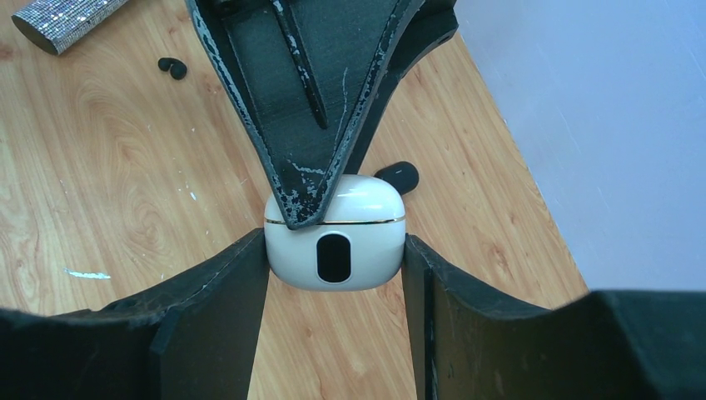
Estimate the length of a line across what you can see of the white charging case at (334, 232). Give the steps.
Actual size ≈ 5.2 cm
Edge pixels: (265, 232), (405, 232)
Size in pixels = 405 − 265 = 140 px
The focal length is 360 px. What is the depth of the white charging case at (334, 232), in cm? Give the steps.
Depth = focal length × actual size / size in pixels = 360 × 5.2 / 140 = 13.4 cm
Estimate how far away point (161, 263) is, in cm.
31.8
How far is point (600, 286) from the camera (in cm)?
55.4
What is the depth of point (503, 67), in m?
0.562
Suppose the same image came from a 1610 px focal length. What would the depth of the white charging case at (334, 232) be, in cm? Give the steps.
Depth = focal length × actual size / size in pixels = 1610 × 5.2 / 140 = 59.8 cm
